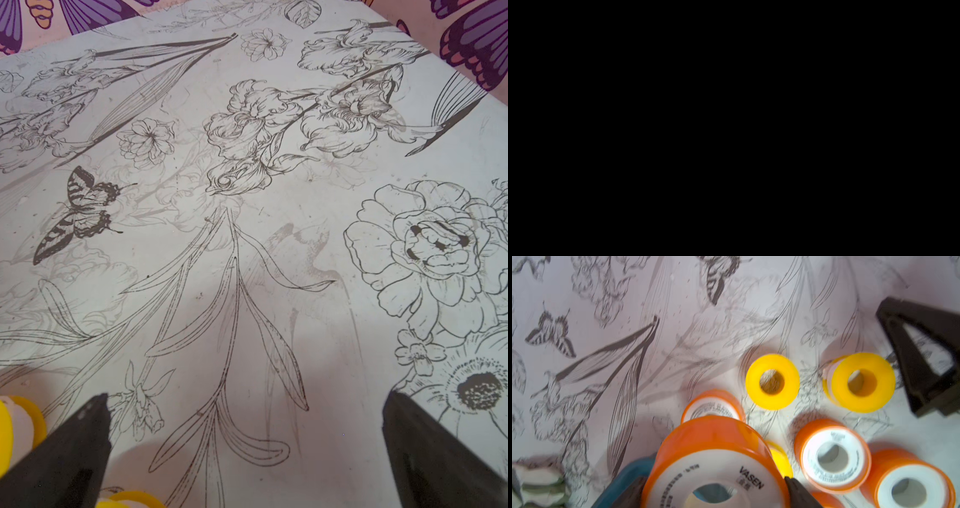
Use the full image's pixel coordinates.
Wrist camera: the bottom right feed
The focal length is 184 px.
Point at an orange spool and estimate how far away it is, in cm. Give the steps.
Location: (709, 464)
Endpoints: (645, 483), (785, 483)
Apparent span = 785 - 645 = 140 px
Physical span ≈ 6.3 cm
Depth = focal length · physical span / apparent span = 184 · 6.3 / 140 = 8.3 cm
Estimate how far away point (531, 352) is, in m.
0.286
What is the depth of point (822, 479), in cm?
20.2
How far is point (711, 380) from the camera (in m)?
0.240
